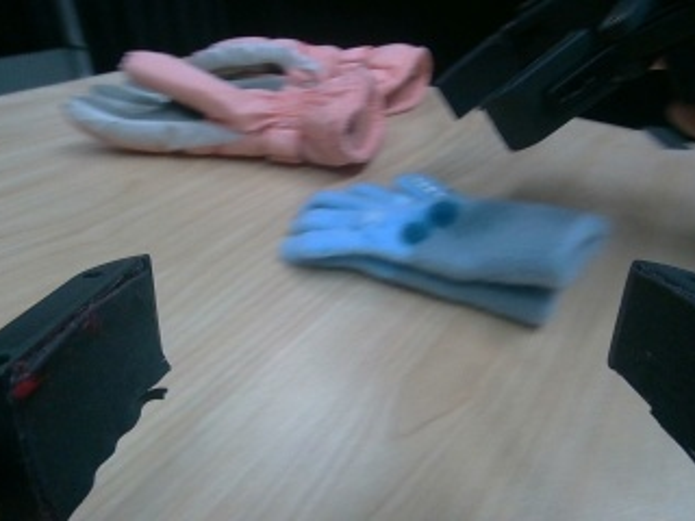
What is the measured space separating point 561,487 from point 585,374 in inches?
1.97

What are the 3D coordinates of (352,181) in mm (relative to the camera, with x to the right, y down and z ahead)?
(3, -50, 300)

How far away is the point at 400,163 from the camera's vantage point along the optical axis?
12.74 inches

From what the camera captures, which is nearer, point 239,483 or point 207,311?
point 239,483

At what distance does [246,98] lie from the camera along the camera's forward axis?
0.300m

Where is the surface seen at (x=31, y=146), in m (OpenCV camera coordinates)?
(-0.226, -0.082, 0.332)

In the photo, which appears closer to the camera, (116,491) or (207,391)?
(116,491)

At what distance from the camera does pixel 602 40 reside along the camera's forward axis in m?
0.161

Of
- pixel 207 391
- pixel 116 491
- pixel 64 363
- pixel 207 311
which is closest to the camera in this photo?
pixel 64 363

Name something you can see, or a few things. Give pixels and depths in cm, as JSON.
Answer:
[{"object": "blue glove", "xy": [446, 242], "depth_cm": 20.7}]

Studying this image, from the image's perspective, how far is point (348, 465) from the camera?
14.1 centimetres

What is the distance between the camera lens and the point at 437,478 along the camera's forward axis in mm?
139

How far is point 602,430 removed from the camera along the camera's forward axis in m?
0.154

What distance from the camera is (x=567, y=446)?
0.149 m

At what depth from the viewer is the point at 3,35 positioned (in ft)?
4.362

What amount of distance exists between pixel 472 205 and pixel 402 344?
78mm

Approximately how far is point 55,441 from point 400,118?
380 mm
